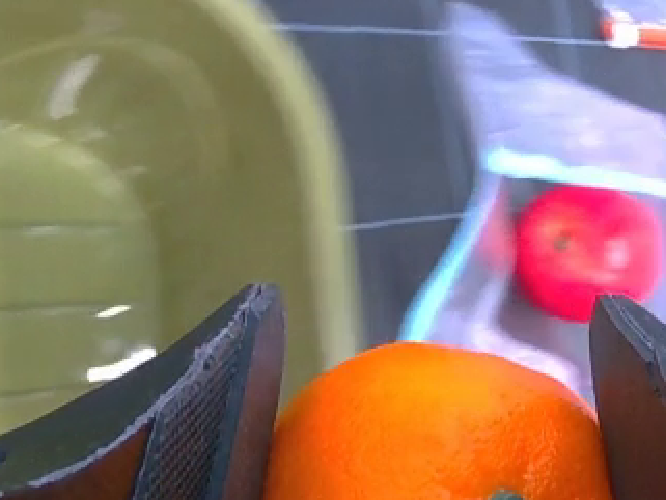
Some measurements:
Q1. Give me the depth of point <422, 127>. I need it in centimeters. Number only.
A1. 45.1

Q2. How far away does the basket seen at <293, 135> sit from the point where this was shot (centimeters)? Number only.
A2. 23.4

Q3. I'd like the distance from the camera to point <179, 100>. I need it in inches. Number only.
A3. 11.1

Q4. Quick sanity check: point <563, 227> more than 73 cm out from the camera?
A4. no

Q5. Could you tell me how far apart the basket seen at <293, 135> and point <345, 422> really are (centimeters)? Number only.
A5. 15.6

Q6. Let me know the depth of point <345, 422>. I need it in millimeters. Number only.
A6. 88

